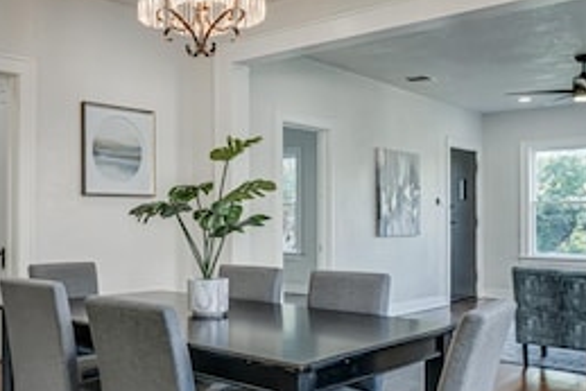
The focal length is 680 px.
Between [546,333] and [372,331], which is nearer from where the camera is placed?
[372,331]

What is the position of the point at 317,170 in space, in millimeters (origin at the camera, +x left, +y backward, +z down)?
(-211, -7104, -250)

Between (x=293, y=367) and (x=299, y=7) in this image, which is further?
(x=299, y=7)

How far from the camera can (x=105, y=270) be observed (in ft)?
15.3

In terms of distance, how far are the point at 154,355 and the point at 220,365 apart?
0.72 ft

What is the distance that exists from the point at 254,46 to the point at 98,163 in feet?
4.72

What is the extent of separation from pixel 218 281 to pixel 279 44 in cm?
269

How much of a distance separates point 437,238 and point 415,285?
0.86 m

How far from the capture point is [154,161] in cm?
502

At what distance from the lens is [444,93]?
858 cm

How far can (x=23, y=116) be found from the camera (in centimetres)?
418

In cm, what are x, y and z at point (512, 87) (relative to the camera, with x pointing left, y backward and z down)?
(-238, -812, -121)

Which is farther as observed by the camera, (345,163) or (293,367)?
(345,163)

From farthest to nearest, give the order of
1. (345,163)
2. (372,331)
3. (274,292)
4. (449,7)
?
(345,163)
(449,7)
(274,292)
(372,331)

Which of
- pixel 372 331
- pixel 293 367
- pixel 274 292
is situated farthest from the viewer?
pixel 274 292

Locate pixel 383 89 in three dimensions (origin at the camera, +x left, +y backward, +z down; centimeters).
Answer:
(-96, -796, -119)

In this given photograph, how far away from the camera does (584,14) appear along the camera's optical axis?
534 centimetres

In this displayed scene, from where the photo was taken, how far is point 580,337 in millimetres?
5197

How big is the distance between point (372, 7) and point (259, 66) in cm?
151

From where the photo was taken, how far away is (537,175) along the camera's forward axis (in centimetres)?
993

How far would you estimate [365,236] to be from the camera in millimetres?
7605

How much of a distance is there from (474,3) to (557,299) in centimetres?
238

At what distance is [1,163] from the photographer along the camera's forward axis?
16.6 ft
